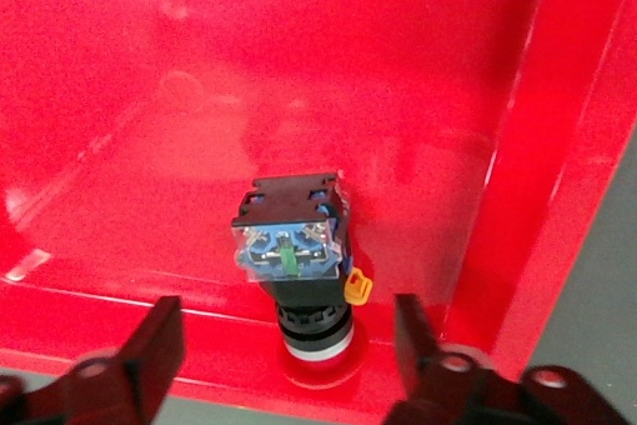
> how far r the fingers from the red tray at (566, 98)
114 mm.
